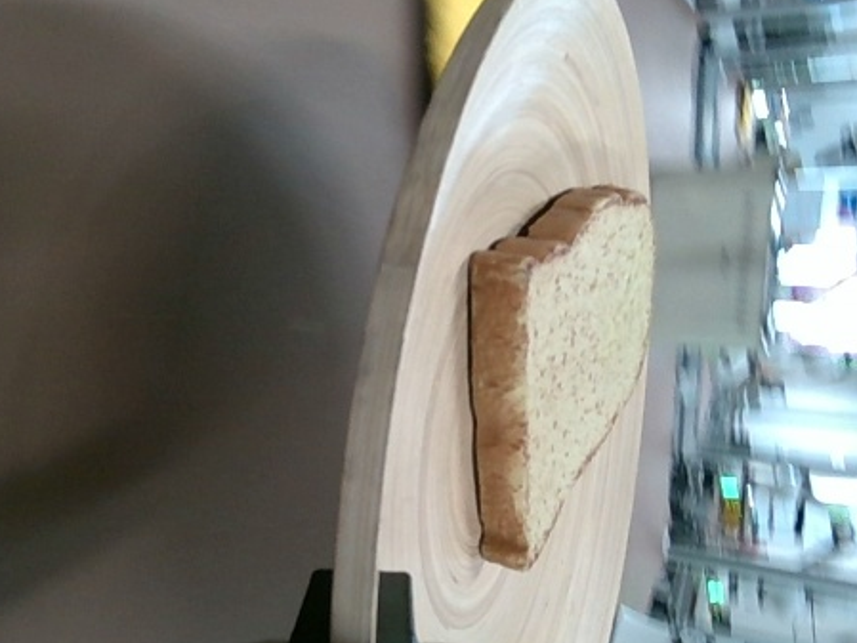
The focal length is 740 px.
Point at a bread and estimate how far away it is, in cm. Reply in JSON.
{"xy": [564, 373], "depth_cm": 25.7}
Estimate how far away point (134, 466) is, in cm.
23.3
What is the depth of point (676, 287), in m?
0.999
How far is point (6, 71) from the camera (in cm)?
18.4
